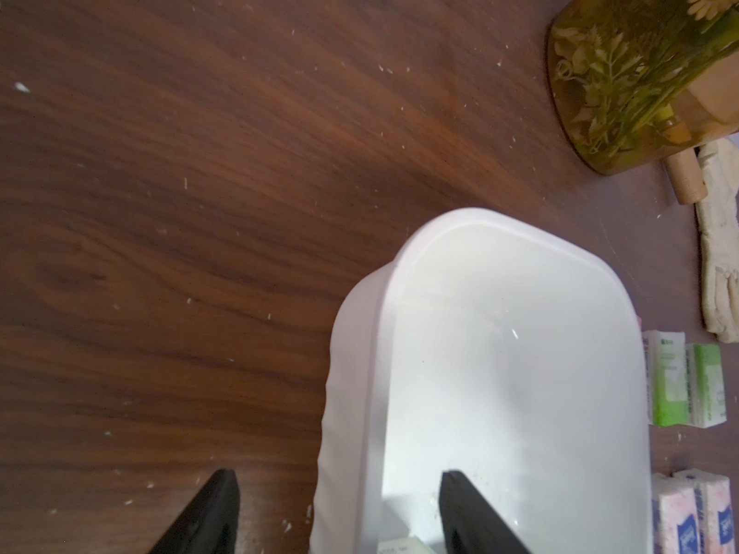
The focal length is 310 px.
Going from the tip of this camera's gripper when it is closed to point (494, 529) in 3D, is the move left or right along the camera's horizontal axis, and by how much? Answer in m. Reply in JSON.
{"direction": "right", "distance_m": 0.035}

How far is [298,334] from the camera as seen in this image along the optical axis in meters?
0.143

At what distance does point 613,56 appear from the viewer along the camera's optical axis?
25.8 centimetres

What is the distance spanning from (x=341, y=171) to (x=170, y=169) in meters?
0.081

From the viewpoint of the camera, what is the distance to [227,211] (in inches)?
5.32

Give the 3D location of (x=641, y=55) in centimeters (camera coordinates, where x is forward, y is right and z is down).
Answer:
(24.6, 18.9, -14.5)

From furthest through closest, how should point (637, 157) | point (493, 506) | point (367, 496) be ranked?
point (637, 157), point (493, 506), point (367, 496)

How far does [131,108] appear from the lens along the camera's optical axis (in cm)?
12.2

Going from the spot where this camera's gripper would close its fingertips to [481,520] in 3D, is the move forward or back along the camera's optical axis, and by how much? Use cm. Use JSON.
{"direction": "back", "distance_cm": 2.1}

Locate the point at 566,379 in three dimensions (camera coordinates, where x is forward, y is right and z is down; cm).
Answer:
(18.3, 11.2, 5.5)

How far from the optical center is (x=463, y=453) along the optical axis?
0.181 m

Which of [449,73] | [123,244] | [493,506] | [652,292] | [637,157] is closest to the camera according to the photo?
[123,244]

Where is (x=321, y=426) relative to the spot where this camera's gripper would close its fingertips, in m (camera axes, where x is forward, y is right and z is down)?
(0.051, -0.016, 0.009)

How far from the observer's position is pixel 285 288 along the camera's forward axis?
14.3 centimetres

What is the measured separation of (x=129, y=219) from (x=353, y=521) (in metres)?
0.128

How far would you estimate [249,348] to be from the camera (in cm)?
13.1

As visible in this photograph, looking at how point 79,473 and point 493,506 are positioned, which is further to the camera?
point 493,506

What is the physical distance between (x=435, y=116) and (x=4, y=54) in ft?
0.661

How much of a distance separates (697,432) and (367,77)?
495mm

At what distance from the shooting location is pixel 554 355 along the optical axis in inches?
7.35

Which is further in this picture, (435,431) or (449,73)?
(449,73)

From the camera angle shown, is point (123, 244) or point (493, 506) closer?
point (123, 244)

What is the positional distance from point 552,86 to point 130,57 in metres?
0.302

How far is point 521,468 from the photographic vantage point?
19.7cm

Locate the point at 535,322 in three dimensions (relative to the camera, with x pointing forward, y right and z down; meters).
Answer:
(0.191, 0.098, 0.026)

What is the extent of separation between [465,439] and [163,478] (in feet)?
0.512

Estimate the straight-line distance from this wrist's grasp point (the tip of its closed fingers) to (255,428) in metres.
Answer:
0.056
